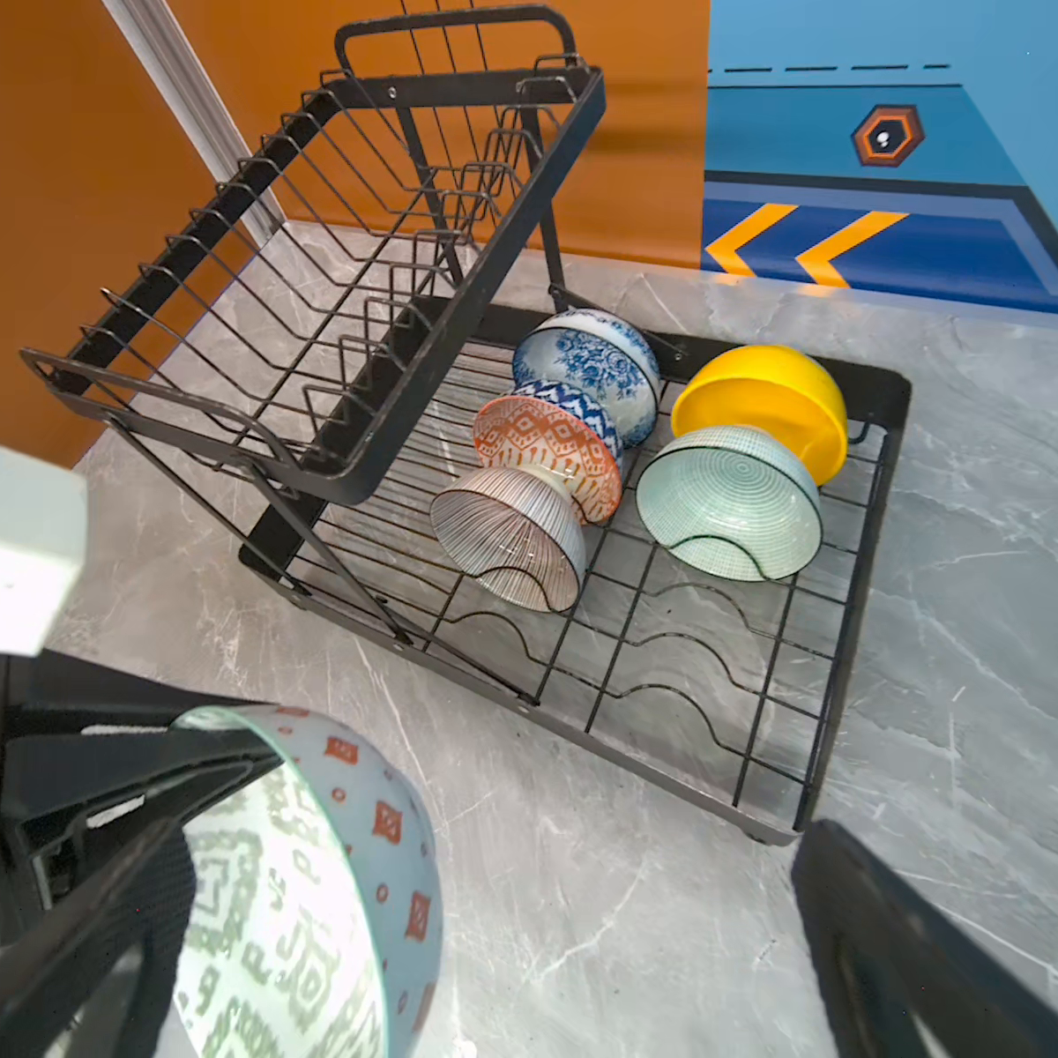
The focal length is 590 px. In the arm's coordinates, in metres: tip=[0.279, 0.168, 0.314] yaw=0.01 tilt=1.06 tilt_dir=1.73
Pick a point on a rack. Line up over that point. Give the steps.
Rack: pixel (690, 674)
Where the gripper would land: (630, 902)
Error right in the image ≈ 0.055 m
Error up in the image ≈ 0.120 m
Image right, in the arm's axes = (cos(yaw), sin(yaw)) = (cos(0.01), sin(0.01)) = (1.000, 0.010)
Image up, in the arm's axes = (-sin(yaw), cos(yaw)) = (-0.010, 1.000)
Move = error right * image right + error up * image up = 0.055 * (1.000, 0.010) + 0.120 * (-0.010, 1.000) = (0.054, 0.121) m
Goal = tip + move = (0.279, 0.168) + (0.054, 0.121) = (0.333, 0.289) m
Length of the move = sqrt(0.054^2 + 0.121^2) = 0.133 m
Already lined up (within 0.02 m)? 0.133 >= 0.02, so no
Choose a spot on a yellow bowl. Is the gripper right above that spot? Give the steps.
Yellow bowl: pixel (766, 387)
Where the gripper would land: (630, 902)
Error right in the image ≈ 0.124 m
Error up in the image ≈ 0.254 m
Image right, in the arm's axes = (cos(yaw), sin(yaw)) = (cos(0.01), sin(0.01)) = (1.000, 0.010)
Image up, in the arm's axes = (-sin(yaw), cos(yaw)) = (-0.010, 1.000)
Move = error right * image right + error up * image up = 0.124 * (1.000, 0.010) + 0.254 * (-0.010, 1.000) = (0.121, 0.255) m
Goal = tip + move = (0.279, 0.168) + (0.121, 0.255) = (0.400, 0.423) m
Length of the move = sqrt(0.121^2 + 0.255^2) = 0.282 m
Lined up (within 0.02 m)? 0.282 >= 0.02, so no
